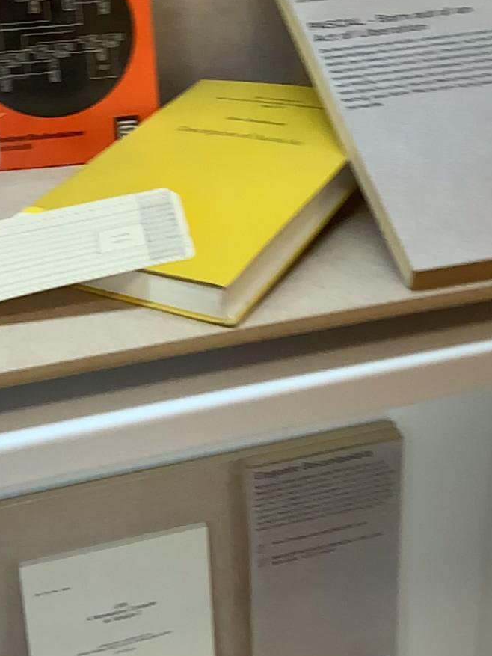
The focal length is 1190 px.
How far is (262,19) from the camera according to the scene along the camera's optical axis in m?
0.85

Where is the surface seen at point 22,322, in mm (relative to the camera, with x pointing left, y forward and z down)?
(120, 645, -4)

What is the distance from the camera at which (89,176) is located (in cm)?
74

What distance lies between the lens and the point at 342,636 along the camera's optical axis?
4.04ft

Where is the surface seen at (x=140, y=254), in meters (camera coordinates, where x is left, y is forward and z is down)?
(0.06, 0.63, -0.04)

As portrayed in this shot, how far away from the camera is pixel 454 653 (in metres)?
1.35

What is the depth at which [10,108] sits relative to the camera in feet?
2.59

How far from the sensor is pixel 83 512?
3.59ft

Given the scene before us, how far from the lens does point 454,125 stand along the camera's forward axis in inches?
27.8

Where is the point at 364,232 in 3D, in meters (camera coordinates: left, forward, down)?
(-0.07, 0.68, -0.05)

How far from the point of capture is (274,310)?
0.64 meters

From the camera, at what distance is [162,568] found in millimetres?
1126
